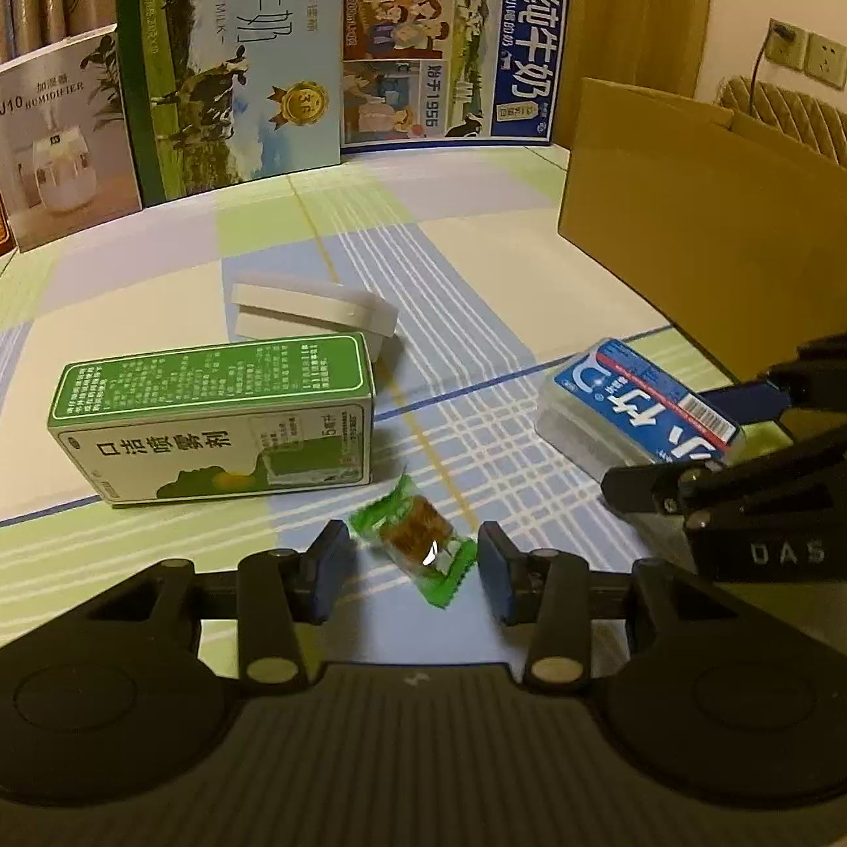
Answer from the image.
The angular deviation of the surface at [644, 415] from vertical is 85 degrees.
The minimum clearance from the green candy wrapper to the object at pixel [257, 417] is 0.014 meters.
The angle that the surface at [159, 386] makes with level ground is 7 degrees.
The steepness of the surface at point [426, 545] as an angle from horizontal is 38 degrees.
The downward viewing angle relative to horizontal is 48 degrees.
